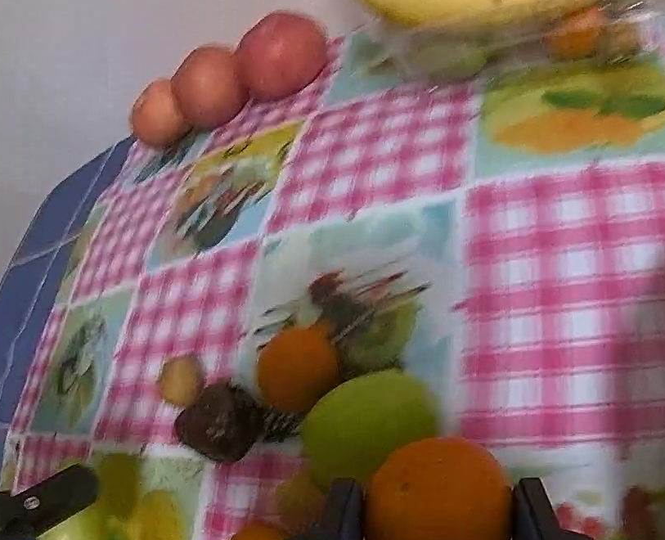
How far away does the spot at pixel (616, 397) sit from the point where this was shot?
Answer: 14.9 centimeters.
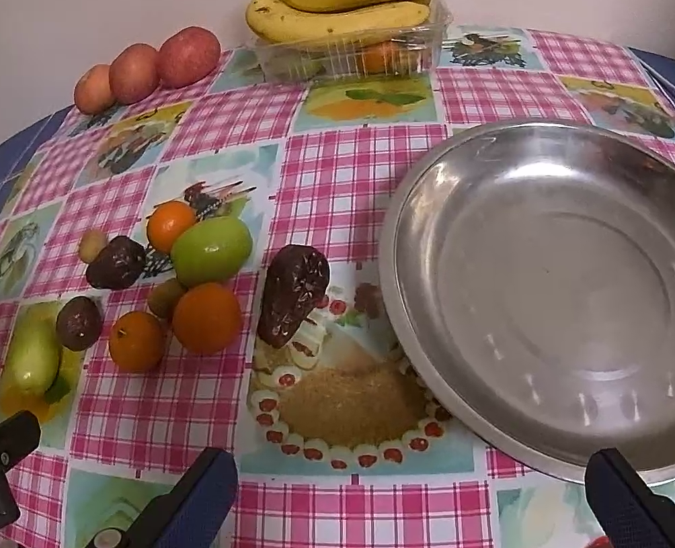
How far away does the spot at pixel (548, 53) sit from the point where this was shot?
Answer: 37.2 centimeters.
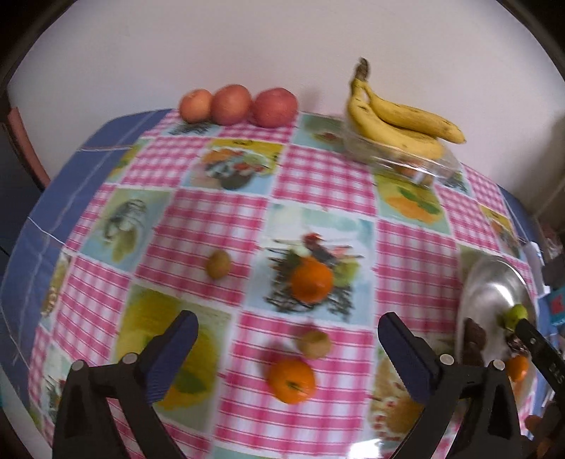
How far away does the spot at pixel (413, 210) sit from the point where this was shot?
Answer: 24.4 centimeters.
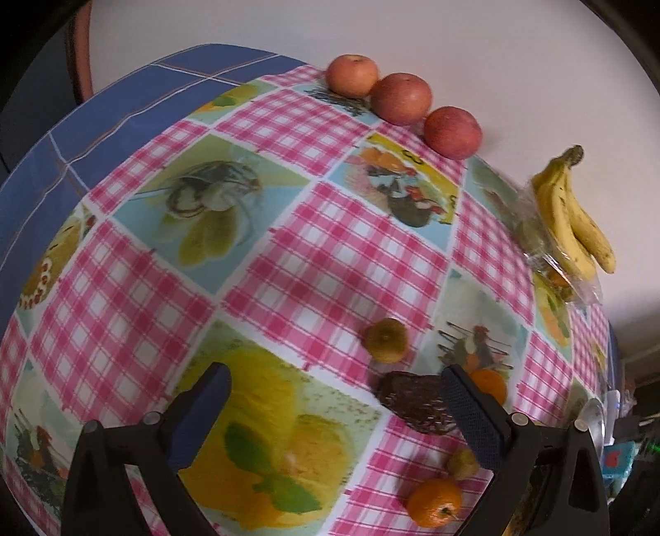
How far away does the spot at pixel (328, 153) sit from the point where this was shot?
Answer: 20.1 centimeters.
